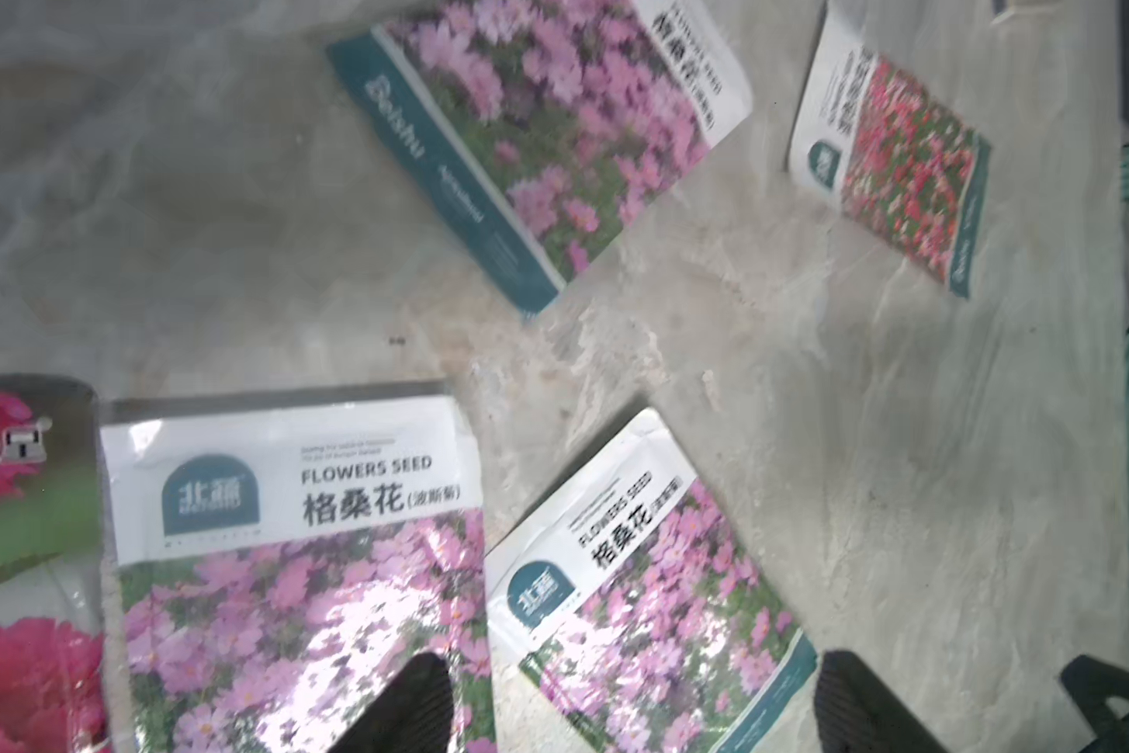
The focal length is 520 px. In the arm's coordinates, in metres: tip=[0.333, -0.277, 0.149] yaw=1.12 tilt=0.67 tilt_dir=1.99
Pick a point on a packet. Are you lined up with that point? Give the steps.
Packet: at (644, 622)
Going straight down, the gripper lands at: (484, 514)
Gap right in the image ≈ 0.076 m
Gap up in the image ≈ -0.056 m
Image right, in the arm's axes = (cos(yaw), sin(yaw)) = (cos(1.12), sin(1.12)) = (0.436, 0.900)
Image up, in the arm's axes = (-sin(yaw), cos(yaw)) = (-0.900, 0.436)
Move = gap right · image right + gap up · image up = 0.076 · (0.436, 0.900) + (-0.056) · (-0.900, 0.436) = (0.084, 0.044) m
Goal = tip + move = (0.333, -0.277) + (0.084, 0.044) = (0.417, -0.233) m
Distance to move = √(0.084² + 0.044²) = 0.095 m
Lined up (within 0.02 m)? 0.095 ≥ 0.02, so no
